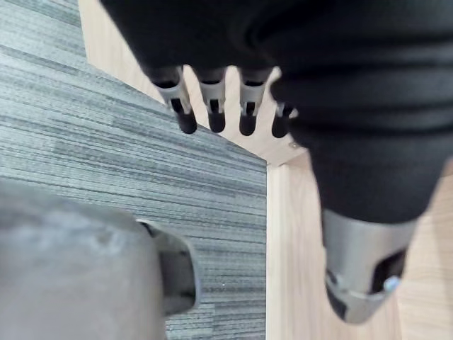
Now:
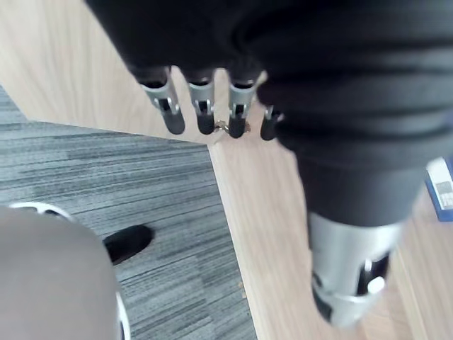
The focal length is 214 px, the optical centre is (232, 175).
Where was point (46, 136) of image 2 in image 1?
[99, 92]
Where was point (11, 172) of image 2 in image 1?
[41, 115]
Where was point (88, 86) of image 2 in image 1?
hidden
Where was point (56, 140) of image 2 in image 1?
[108, 101]
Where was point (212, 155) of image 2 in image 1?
[271, 179]
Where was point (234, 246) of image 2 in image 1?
[266, 311]
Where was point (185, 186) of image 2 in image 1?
[229, 205]
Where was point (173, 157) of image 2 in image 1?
[226, 166]
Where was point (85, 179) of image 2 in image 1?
[120, 154]
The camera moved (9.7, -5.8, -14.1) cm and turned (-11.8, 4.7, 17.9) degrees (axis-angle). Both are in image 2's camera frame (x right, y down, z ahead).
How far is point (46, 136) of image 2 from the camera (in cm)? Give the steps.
In image 1: (99, 92)
Lens distortion: small
Corrected for the turn = (99, 92) rotated by (11.8, -4.7, -17.9) degrees = (30, 87)
Disparity in y = 87 − 136 = -49 px
Pixels from centre = 87 − 175 = -88 px
Depth = (focal length × move down − pixels from centre × move ahead) / disparity = (214 × (-5.8) − (-88) × (-14.1)) / (-49) = (-1241.2 − 1240.8) / (-49) = -2482 / (-49) = 50.7 cm
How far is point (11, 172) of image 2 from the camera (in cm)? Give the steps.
In image 1: (41, 115)
Lens distortion: small
Corrected for the turn = (41, 115) rotated by (11.8, -4.7, -17.9) degrees = (-23, 133)
Disparity in y = 133 − 172 = -39 px
Pixels from centre = 133 − 175 = -42 px
Depth = (focal length × move down − pixels from centre × move ahead) / disparity = (214 × (-5.8) − (-42) × (-14.1)) / (-39) = (-1241.2 − 592.2) / (-39) = -1833.4 / (-39) = 47.0 cm
